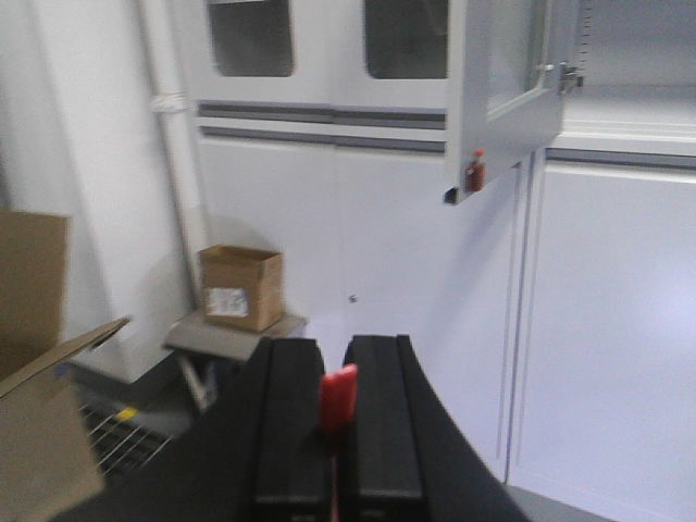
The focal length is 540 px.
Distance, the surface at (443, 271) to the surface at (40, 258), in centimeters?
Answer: Around 81cm.
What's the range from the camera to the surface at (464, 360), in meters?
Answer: Around 1.29m.
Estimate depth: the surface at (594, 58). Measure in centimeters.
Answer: Around 127cm.
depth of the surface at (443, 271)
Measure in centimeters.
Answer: Around 122cm.
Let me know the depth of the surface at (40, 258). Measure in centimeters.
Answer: Around 92cm.
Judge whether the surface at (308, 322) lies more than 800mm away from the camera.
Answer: Yes.
